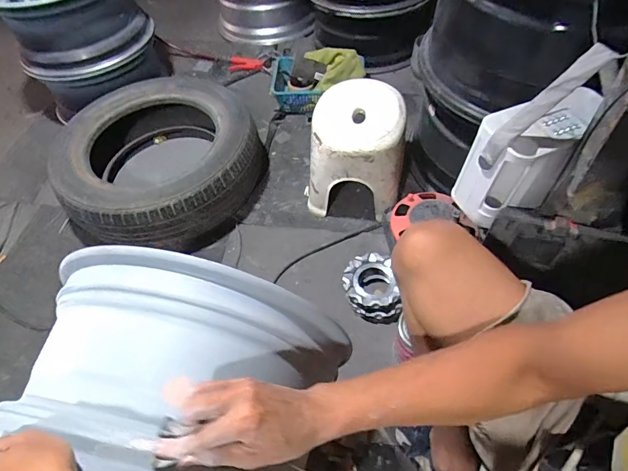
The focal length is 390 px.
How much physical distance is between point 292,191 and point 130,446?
796 millimetres

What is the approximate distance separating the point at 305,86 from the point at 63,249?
832 mm

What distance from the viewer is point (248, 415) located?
13.39 inches

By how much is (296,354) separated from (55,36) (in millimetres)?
1154

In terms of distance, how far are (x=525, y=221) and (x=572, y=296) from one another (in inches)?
7.01

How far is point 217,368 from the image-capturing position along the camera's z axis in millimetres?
421

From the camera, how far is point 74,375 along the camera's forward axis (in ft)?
1.35

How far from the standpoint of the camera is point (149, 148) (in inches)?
45.77

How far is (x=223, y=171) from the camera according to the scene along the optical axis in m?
0.93

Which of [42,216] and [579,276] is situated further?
[42,216]

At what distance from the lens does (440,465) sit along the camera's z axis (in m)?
0.60

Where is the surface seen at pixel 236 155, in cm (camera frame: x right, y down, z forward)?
(-18.7, -19.3, 94.9)

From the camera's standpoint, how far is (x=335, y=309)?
865mm

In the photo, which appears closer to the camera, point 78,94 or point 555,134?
point 555,134

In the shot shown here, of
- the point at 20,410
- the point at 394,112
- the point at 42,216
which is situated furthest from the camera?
the point at 42,216

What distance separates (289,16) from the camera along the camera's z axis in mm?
1301

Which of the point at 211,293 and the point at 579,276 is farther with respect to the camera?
the point at 579,276

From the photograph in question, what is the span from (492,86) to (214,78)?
97.0 cm

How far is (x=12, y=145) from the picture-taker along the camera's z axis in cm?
126.9

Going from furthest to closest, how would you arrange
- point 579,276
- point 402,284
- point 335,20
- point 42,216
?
point 335,20, point 42,216, point 579,276, point 402,284

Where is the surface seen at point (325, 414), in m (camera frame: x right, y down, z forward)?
(0.011, 0.176, 0.378)

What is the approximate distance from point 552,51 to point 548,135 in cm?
20.0

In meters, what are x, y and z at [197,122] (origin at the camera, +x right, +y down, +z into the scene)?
(-0.361, -0.349, 1.220)
